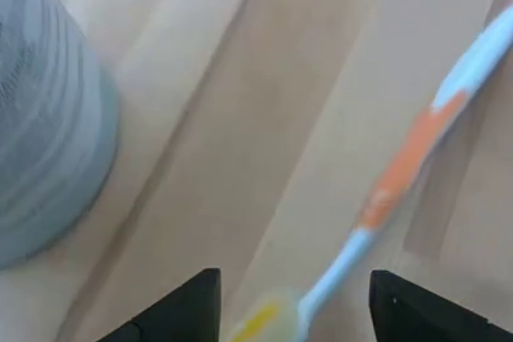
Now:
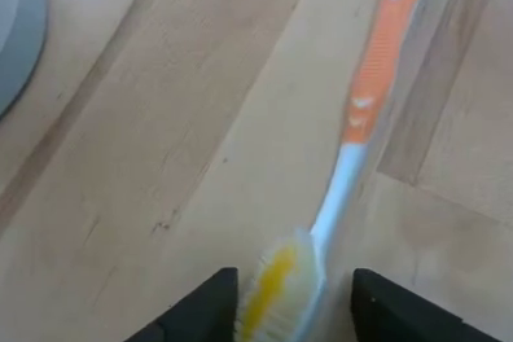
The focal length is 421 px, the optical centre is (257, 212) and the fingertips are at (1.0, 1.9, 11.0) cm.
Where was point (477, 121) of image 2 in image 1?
[489, 205]
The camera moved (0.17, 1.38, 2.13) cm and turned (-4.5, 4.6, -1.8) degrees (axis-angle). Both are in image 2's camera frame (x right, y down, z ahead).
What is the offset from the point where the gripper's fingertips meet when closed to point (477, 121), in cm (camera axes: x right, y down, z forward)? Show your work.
Same point in image 1: (489, 205)
Lens distortion: small
Without the rotation = (489, 205) rotated by (4.5, -4.6, 1.8) degrees = (448, 179)
Shift in y = 179 − 121 = 58 px
Pixels from centre = 179 − 212 = -33 px
Depth = (focal length × move down − pixels from centre × move ahead) / shift = (421 × 1.38 − (-33) × 2.13) / 58 = (580.98 − (-70.29)) / 58 = 651.27 / 58 = 11.2 cm
Right of the camera = (x − centre x) × depth / focal length = (477 − 257) × 11.2 / 421 = 5.9 cm
Down from the camera = (y − centre y) × depth / focal length = (121 − 212) × 11.2 / 421 = -2.4 cm
From the fingertips = (right, down, depth) − fingertips = (5.9, -2.4, 11.2) − (1.0, 1.9, 11.0) = (4.9, -4.3, 0.2) cm
Between the fingers? no
